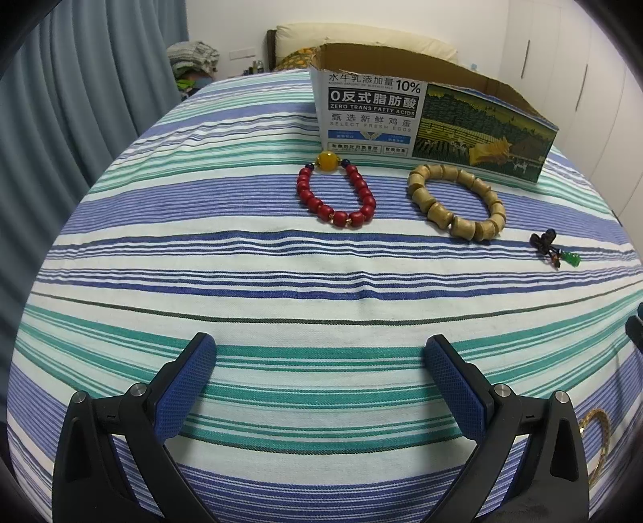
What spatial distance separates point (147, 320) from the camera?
0.115m

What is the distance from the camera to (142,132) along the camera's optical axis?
1117 mm

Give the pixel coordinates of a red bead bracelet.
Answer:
(336,196)

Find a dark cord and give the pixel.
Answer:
(556, 250)

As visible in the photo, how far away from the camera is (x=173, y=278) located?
0.434ft

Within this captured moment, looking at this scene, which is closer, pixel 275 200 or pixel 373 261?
pixel 373 261

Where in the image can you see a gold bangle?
(596,433)

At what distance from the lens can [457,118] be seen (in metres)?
0.171

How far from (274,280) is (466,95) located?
0.218m

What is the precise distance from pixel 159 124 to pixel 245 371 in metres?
0.448

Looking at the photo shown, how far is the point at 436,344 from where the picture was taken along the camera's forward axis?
97 mm

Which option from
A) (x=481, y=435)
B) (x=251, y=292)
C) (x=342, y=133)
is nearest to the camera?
(x=481, y=435)

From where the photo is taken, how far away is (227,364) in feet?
0.342

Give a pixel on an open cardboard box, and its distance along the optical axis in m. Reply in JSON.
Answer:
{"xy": [434, 120], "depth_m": 0.177}

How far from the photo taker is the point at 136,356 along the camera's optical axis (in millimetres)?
102

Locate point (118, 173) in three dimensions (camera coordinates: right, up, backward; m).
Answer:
(-0.256, 0.119, -0.222)

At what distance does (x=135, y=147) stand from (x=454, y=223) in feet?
1.367

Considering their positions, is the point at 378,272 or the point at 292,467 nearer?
the point at 292,467

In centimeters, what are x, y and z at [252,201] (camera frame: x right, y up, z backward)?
(-4.8, 4.7, -17.2)

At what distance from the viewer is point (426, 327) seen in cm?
11.5

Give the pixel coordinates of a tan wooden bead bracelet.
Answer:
[456, 200]

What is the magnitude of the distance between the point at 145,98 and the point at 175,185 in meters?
1.631
